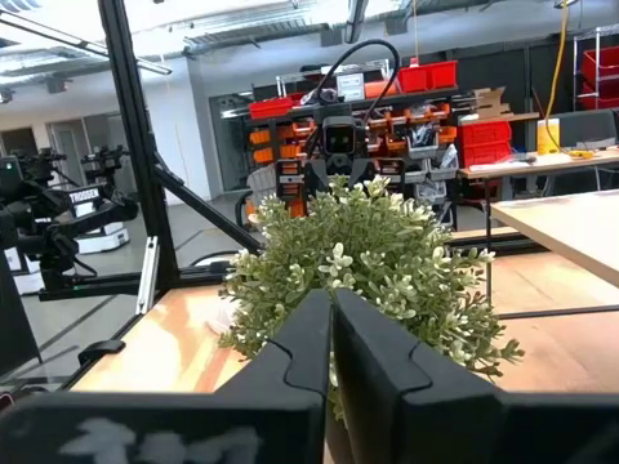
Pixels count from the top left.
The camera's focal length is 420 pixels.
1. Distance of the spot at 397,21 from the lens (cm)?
472.8 cm.
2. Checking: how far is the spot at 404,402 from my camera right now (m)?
0.058 m.
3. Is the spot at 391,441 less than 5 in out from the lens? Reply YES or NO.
YES.
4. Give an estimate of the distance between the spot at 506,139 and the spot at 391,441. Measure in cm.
267.2 cm.
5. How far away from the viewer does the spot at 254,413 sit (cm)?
3.4 cm.
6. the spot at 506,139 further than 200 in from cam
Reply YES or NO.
NO.
